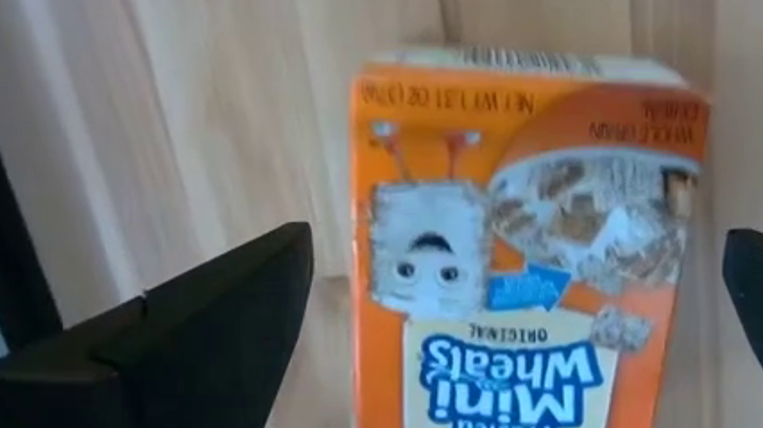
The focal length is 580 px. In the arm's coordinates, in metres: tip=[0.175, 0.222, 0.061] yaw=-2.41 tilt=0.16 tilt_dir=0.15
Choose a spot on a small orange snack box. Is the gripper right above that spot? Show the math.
Small orange snack box: pixel (529, 151)
Where the gripper would land: (526, 217)
Error right in the picture: about 0.001 m
Error up in the picture: about 0.014 m
Picture right, in the arm's axes = (cos(yaw), sin(yaw)) = (cos(-2.41), sin(-2.41)) = (-0.744, -0.668)
Picture up, in the arm's axes = (-sin(yaw), cos(yaw)) = (0.668, -0.744)
Move = error right * picture right + error up * picture up = 0.001 * (-0.744, -0.668) + 0.014 * (0.668, -0.744) = (0.009, -0.011) m
Goal = tip + move = (0.175, 0.222) + (0.009, -0.011) = (0.184, 0.211) m
Distance to move = sqrt(0.009^2 + (-0.011)^2) = 0.014 m
Lined up (within 0.02 m)? 0.014 < 0.02, so yes
